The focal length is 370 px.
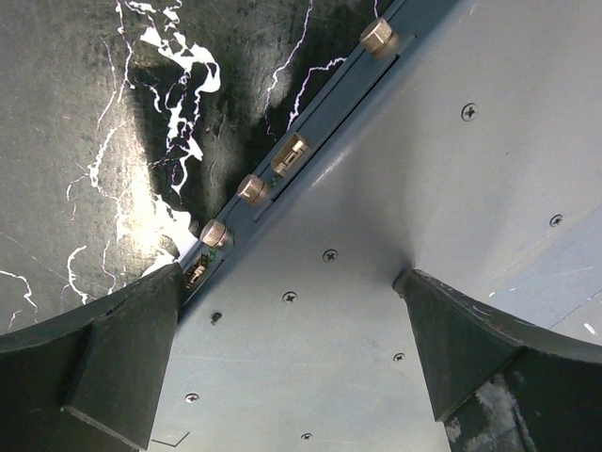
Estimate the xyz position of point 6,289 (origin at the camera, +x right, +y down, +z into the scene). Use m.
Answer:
(-0.138, 0.028, 0.169)

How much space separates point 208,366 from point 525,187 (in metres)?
0.146

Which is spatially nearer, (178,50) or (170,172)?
(178,50)

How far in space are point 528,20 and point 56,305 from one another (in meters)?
0.224

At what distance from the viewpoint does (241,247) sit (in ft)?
0.433

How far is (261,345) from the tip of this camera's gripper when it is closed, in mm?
34

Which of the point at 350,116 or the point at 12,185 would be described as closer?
the point at 350,116

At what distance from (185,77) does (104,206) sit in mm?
66

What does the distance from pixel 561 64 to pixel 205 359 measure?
0.551 feet

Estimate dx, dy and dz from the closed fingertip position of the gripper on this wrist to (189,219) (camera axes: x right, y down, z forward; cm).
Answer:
(-5.0, -2.4, 1.9)

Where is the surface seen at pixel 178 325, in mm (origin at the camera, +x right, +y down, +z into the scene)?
(-48, 37, 141)

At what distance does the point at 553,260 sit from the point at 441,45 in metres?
0.113

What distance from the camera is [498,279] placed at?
0.162 metres

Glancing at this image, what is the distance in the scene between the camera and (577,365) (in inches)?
2.33

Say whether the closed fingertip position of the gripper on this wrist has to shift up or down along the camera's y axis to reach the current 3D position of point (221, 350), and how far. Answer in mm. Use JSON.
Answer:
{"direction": "down", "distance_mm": 31}

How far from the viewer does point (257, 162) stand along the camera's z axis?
0.161 meters

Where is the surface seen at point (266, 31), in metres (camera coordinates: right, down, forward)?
(-0.013, -0.074, 0.137)

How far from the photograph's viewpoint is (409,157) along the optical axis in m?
0.124

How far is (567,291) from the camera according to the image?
175mm

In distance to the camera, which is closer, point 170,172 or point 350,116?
point 350,116

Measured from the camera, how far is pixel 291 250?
13.3cm

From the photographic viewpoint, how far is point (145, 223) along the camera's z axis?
0.543ft

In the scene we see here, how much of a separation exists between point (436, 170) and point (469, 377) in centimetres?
6.8

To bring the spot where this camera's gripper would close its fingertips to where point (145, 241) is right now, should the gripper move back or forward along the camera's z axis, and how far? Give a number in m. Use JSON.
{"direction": "forward", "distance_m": 0.021}

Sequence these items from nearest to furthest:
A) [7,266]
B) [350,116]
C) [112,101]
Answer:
[350,116] → [112,101] → [7,266]

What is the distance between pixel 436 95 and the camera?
0.115 metres

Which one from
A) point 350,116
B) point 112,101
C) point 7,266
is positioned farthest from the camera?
point 7,266
